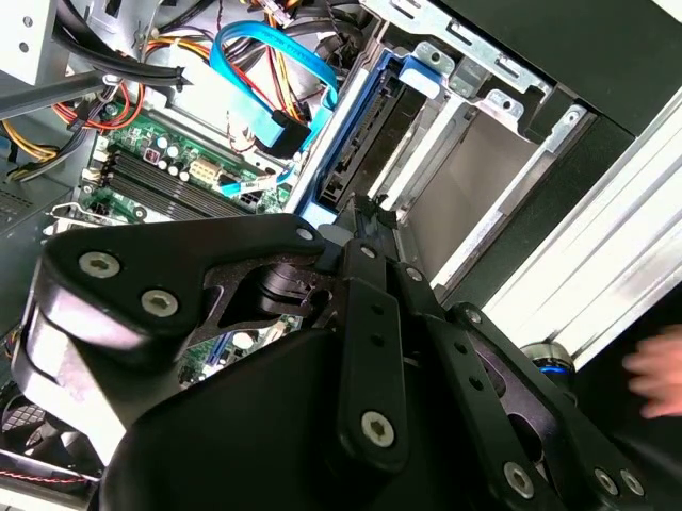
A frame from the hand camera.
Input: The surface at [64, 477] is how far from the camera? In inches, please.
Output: 12in
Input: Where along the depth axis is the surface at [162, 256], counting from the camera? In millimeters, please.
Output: 80mm
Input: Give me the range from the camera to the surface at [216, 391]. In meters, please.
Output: 0.07m
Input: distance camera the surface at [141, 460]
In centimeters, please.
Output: 5cm
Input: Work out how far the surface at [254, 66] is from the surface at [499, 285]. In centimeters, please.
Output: 20cm
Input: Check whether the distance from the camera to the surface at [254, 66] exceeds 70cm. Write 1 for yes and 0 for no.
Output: 0
